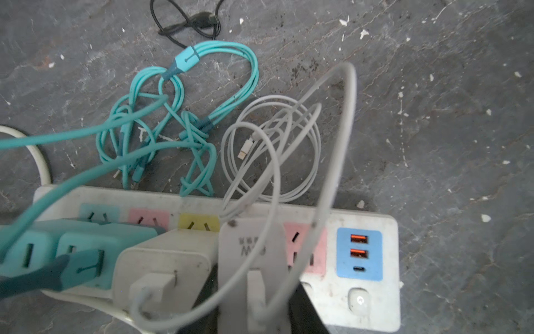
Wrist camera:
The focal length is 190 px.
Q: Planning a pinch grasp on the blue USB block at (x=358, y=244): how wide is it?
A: 3.5 cm.
